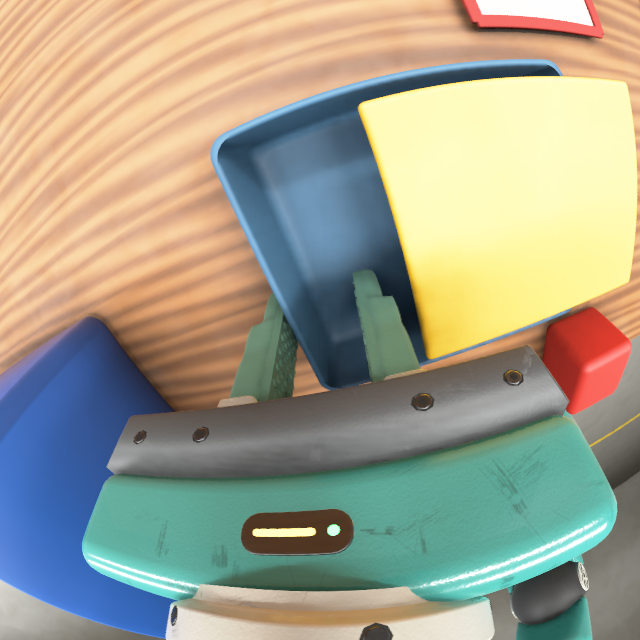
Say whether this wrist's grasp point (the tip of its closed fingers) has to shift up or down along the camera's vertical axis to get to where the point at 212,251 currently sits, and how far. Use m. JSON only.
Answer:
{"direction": "up", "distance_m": 0.022}

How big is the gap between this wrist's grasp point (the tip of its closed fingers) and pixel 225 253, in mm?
54

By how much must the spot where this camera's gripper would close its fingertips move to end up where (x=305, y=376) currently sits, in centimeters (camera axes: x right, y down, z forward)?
(-1.1, 4.7, 3.4)

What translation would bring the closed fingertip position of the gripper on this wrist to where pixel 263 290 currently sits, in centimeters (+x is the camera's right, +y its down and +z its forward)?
(-3.1, -0.3, 0.2)

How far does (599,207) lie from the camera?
0.085 metres

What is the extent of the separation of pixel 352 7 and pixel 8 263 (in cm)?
26.3

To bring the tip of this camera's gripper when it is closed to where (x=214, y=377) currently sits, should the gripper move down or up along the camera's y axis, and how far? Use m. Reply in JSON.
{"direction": "down", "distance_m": 0.049}

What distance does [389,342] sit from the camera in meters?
0.094

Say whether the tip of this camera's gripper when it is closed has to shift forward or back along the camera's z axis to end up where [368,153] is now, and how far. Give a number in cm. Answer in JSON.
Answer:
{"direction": "back", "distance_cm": 3.7}

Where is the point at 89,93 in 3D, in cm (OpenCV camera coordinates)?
(-11.5, -11.3, 9.1)

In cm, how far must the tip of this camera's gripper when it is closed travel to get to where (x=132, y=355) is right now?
13.6

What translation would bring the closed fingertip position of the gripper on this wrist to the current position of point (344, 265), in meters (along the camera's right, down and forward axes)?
(0.009, -0.014, -0.009)

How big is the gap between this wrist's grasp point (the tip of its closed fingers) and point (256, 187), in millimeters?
63

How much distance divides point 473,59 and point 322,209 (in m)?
0.105

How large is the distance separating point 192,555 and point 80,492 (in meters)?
0.116

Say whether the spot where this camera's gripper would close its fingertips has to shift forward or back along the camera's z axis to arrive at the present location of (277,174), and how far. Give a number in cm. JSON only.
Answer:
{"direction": "back", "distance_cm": 3.3}

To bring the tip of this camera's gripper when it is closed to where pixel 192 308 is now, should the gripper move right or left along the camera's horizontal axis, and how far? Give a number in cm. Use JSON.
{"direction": "left", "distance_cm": 7.3}

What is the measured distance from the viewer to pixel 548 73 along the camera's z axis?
67mm

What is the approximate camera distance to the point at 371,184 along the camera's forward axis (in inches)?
4.81

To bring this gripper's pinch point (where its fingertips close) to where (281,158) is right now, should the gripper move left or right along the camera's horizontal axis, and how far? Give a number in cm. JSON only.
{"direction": "left", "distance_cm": 1.9}
